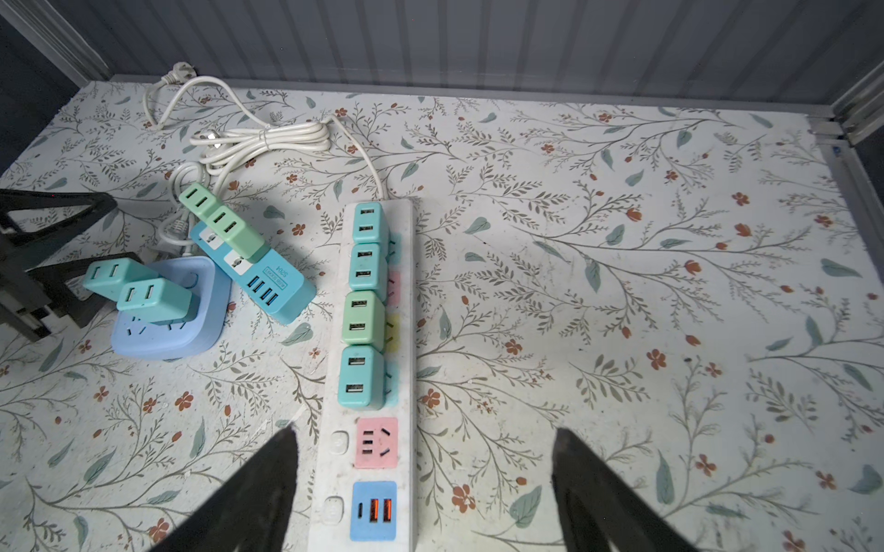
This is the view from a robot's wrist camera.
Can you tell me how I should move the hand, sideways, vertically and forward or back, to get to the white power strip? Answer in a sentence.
The three-part move needed to put the fingertips on the white power strip is 66 millimeters to the left, 157 millimeters down and 88 millimeters forward.

